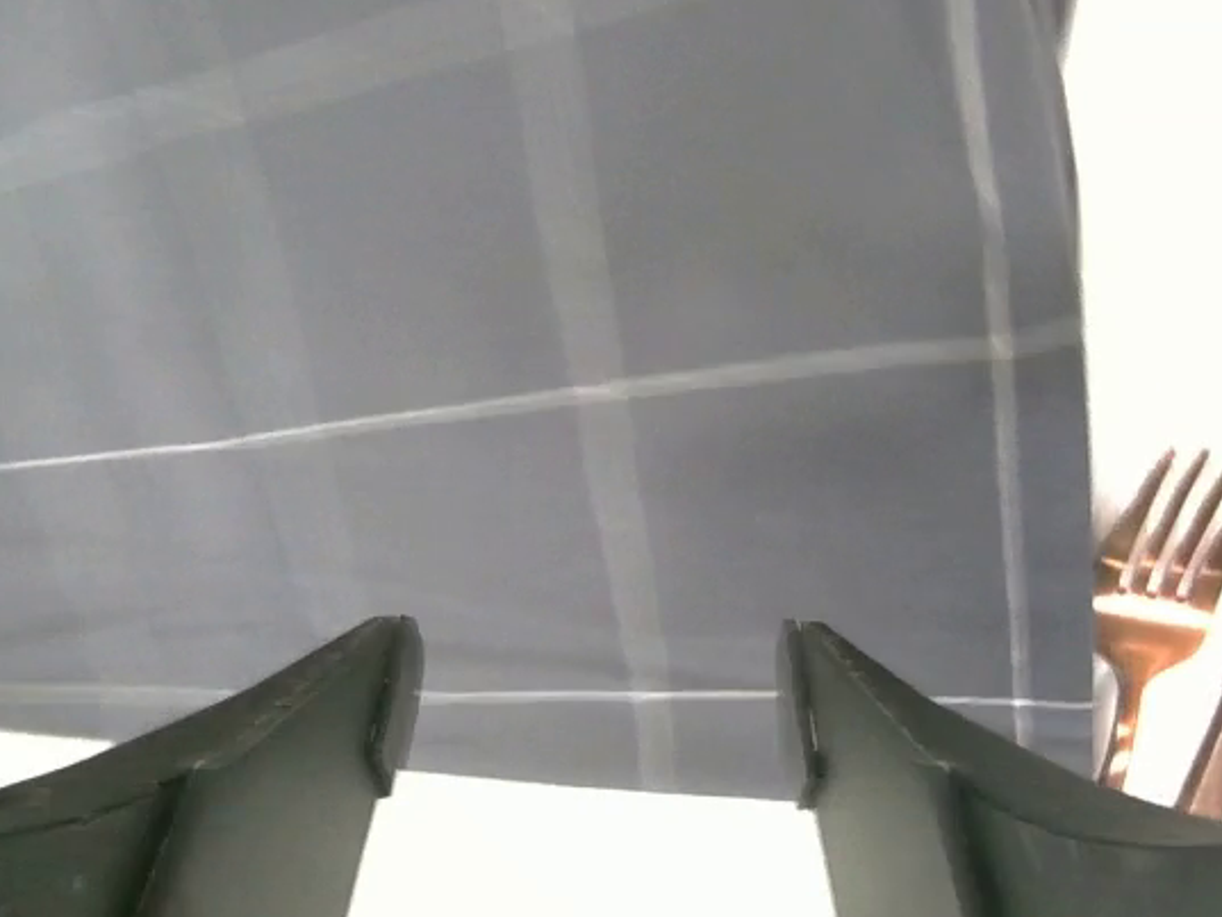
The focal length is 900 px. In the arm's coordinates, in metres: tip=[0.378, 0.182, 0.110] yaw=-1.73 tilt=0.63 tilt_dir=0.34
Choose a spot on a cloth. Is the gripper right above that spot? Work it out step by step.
Cloth: at (592, 328)
Where the gripper would land: (731, 490)
Gap right in the picture ≈ -0.038 m
Gap up in the picture ≈ 0.041 m
Picture right, in the arm's axes = (cos(yaw), sin(yaw)) = (cos(-1.73), sin(-1.73)) = (-0.159, -0.987)
Picture up, in the arm's axes = (-sin(yaw), cos(yaw)) = (0.987, -0.159)
Move = gap right × picture right + gap up × picture up = -0.038 × (-0.159, -0.987) + 0.041 × (0.987, -0.159) = (0.047, 0.031) m
Goal = tip + move = (0.378, 0.182) + (0.047, 0.031) = (0.425, 0.213) m
Distance to move = √(0.047² + 0.031²) = 0.056 m
Lined up (within 0.02 m)? 0.056 ≥ 0.02, so no
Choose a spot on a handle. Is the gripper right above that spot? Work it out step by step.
Handle: at (1218, 758)
Where the gripper would land: (731, 490)
Gap right in the picture ≈ 0.124 m
Gap up in the picture ≈ -0.057 m
Picture right, in the arm's axes = (cos(yaw), sin(yaw)) = (cos(-1.73), sin(-1.73)) = (-0.159, -0.987)
Picture up, in the arm's axes = (-sin(yaw), cos(yaw)) = (0.987, -0.159)
Move = gap right × picture right + gap up × picture up = 0.124 × (-0.159, -0.987) + (-0.057) × (0.987, -0.159) = (-0.076, -0.113) m
Goal = tip + move = (0.378, 0.182) + (-0.076, -0.113) = (0.302, 0.069) m
Distance to move = √((-0.076)² + (-0.113)²) = 0.136 m
Lined up (within 0.02 m)? 0.136 ≥ 0.02, so no
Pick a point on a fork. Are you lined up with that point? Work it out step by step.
Fork: at (1159, 595)
Where the gripper would land: (731, 490)
Gap right in the picture ≈ 0.104 m
Gap up in the picture ≈ -0.016 m
Picture right, in the arm's axes = (cos(yaw), sin(yaw)) = (cos(-1.73), sin(-1.73)) = (-0.159, -0.987)
Picture up, in the arm's axes = (-sin(yaw), cos(yaw)) = (0.987, -0.159)
Move = gap right × picture right + gap up × picture up = 0.104 × (-0.159, -0.987) + (-0.016) × (0.987, -0.159) = (-0.032, -0.100) m
Goal = tip + move = (0.378, 0.182) + (-0.032, -0.100) = (0.346, 0.082) m
Distance to move = √((-0.032)² + (-0.100)²) = 0.105 m
Lined up (within 0.02 m)? 0.105 ≥ 0.02, so no
